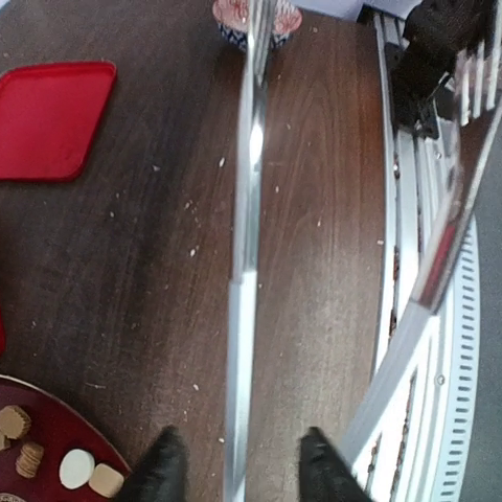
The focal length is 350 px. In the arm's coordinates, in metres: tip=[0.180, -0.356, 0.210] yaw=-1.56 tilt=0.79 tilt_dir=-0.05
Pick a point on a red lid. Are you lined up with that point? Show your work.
Red lid: at (32, 130)
Going straight down, the gripper lands at: (226, 409)
Offset right in the picture ≈ -0.242 m
Offset up in the picture ≈ 0.290 m
Picture right, in the arm's axes = (cos(yaw), sin(yaw)) = (cos(-1.56), sin(-1.56)) = (0.011, -1.000)
Picture up, in the arm's axes = (-sin(yaw), cos(yaw)) = (1.000, 0.011)
Move = offset right × picture right + offset up × picture up = -0.242 × (0.011, -1.000) + 0.290 × (1.000, 0.011) = (0.287, 0.245) m
Target = tip + move = (0.180, -0.356) + (0.287, 0.245) = (0.467, -0.111) m
Length of the move = √(0.287² + 0.245²) = 0.377 m
Lined up (within 0.02 m)? 0.377 ≥ 0.02, so no
